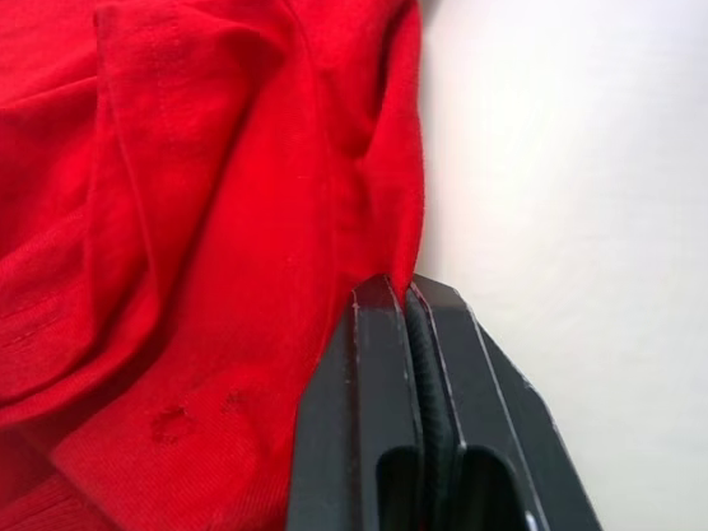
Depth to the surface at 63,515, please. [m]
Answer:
0.088 m
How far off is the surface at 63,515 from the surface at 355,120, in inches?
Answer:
3.8 in
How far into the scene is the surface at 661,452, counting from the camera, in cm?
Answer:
8.2 cm
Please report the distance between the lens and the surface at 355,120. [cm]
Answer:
11.2 cm
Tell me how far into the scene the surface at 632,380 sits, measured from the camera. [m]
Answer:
0.087 m
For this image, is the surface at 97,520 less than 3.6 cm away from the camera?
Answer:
no
